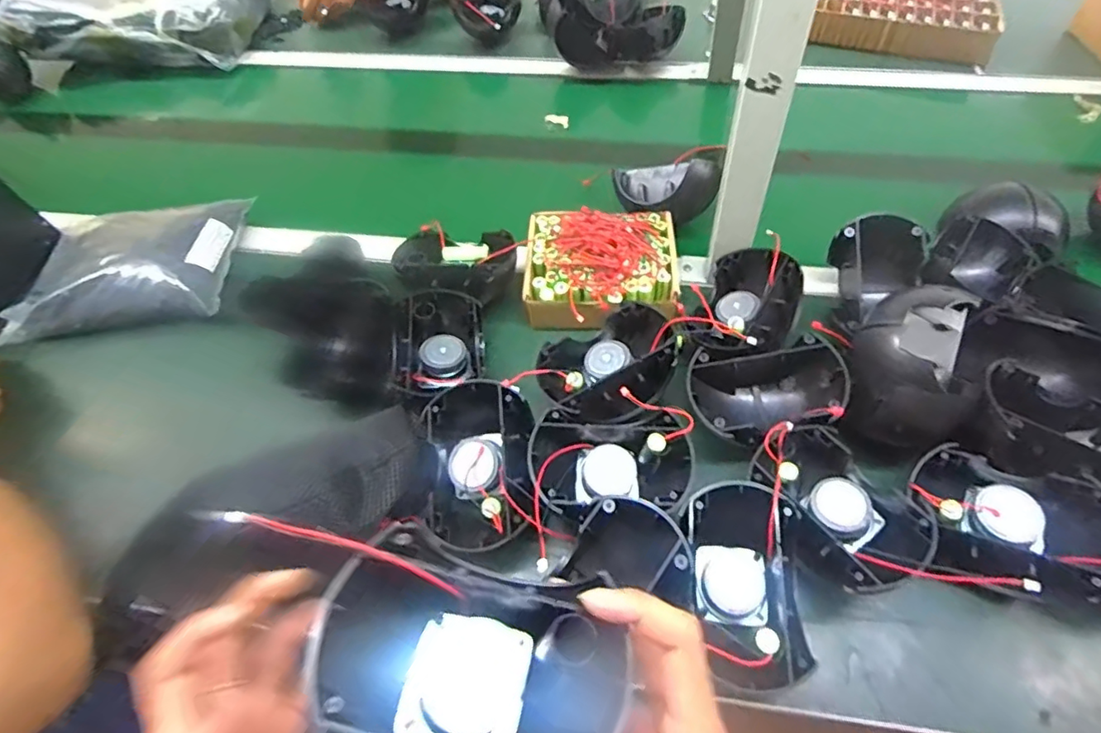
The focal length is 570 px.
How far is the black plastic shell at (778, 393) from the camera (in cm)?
52.4
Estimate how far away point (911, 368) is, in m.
0.459
